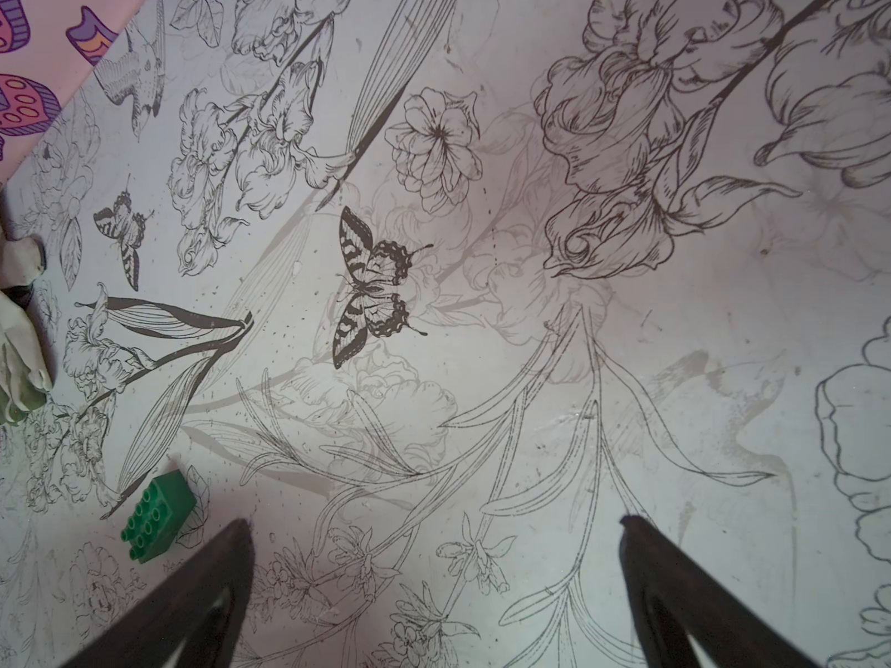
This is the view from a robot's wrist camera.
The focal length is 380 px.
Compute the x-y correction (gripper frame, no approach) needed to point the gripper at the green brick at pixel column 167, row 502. Left by 8.0 inches, down by 5.9 inches
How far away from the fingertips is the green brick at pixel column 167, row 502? Approx. 11.2 inches
